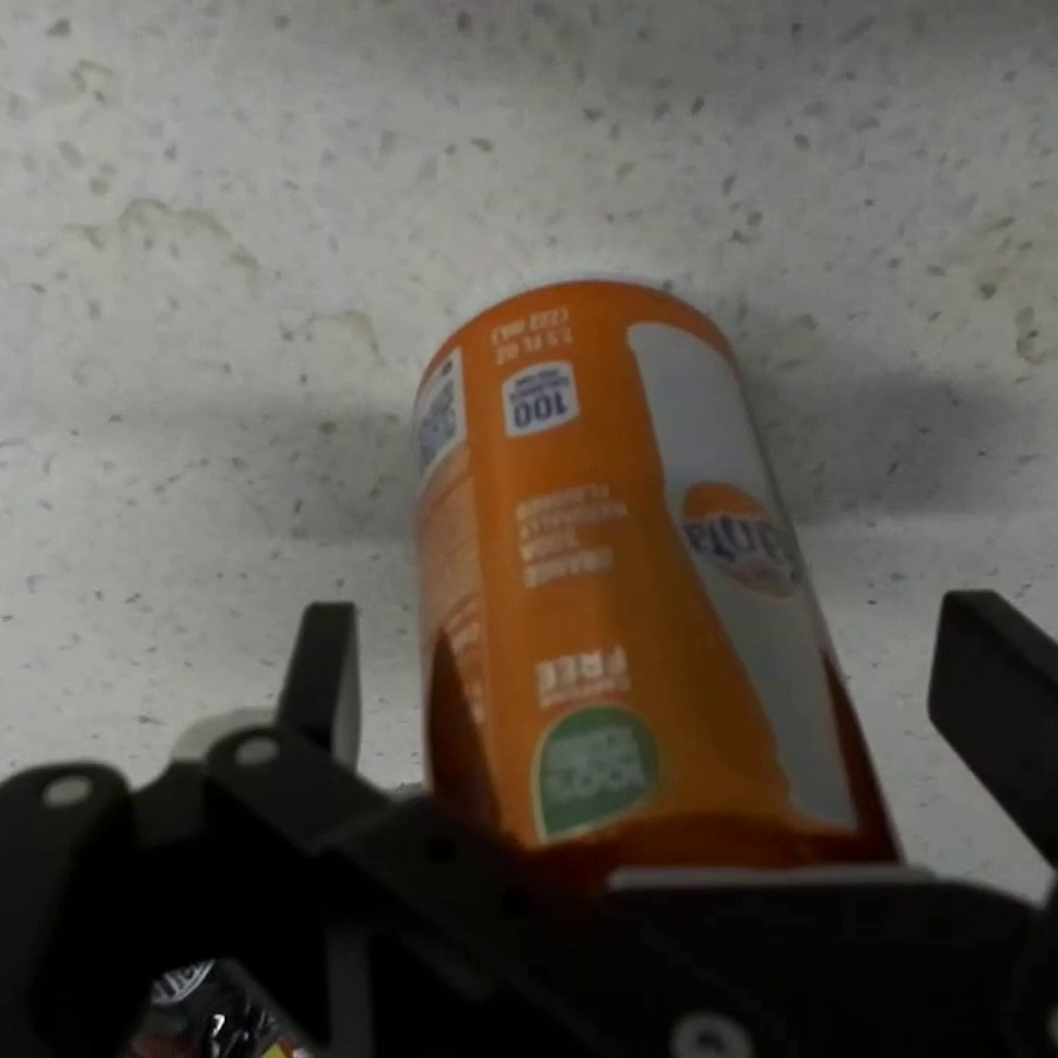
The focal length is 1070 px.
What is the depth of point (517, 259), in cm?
16.9
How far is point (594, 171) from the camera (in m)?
0.16
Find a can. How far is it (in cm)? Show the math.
Pixel: (625, 589)
Edges: (422, 669), (797, 546)
Size in pixels = √((797 - 422)² + (669 - 546)²) = 395 px
Real size ≈ 5.3 cm
Depth = focal length × real size / size in pixels = 1070 × 5.3 / 395 = 14.4 cm
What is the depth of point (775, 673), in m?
0.13
